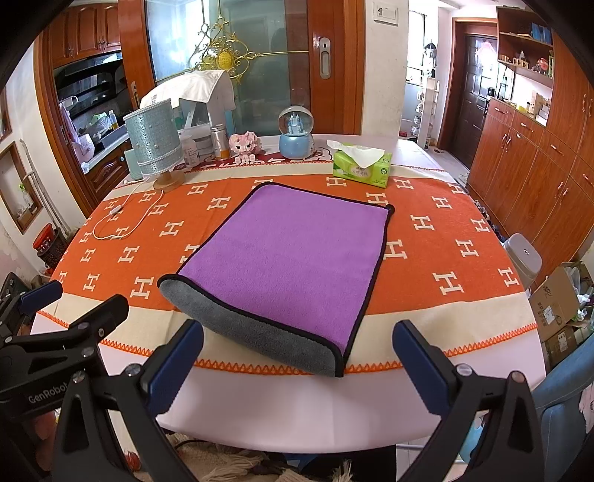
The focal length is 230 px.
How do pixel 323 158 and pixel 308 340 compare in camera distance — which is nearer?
pixel 308 340

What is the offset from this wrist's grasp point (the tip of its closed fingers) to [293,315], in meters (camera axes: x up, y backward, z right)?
(-0.043, -0.161, -0.006)

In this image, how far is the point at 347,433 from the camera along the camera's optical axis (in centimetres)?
19.1

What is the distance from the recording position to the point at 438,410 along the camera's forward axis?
0.06 metres

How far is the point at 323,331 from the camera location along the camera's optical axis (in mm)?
274

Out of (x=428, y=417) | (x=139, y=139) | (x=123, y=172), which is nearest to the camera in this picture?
(x=428, y=417)

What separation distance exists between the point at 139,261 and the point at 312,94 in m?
0.76

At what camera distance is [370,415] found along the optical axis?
202 mm

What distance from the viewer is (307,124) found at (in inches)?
21.51

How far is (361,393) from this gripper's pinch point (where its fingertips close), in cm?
17.1

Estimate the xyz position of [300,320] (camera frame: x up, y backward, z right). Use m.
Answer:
(-0.085, -0.285, 0.004)

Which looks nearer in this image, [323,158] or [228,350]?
[228,350]

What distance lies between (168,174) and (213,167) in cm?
13.7

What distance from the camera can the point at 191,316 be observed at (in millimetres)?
285

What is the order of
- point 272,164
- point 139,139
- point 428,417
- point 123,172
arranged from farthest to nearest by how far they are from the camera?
point 123,172
point 272,164
point 139,139
point 428,417

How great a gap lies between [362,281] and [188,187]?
49.5cm

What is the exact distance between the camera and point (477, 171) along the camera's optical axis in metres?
1.56

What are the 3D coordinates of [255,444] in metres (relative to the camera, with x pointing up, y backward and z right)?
(-0.212, -0.185, -0.047)

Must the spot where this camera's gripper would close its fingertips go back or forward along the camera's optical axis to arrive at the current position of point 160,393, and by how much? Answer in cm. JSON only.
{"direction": "back", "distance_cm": 6.5}

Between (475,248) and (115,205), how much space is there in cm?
95.1

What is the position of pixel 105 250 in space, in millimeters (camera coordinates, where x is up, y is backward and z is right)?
(12, -398, -458)

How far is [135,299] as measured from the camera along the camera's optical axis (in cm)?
31.3

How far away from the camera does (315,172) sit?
54.4 cm

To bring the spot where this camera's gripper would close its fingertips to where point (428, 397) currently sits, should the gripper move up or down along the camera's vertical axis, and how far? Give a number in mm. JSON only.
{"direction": "down", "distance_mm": 23}

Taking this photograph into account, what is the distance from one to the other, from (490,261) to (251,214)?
0.49 metres

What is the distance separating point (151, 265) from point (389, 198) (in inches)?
19.94

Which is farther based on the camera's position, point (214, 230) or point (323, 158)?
point (323, 158)
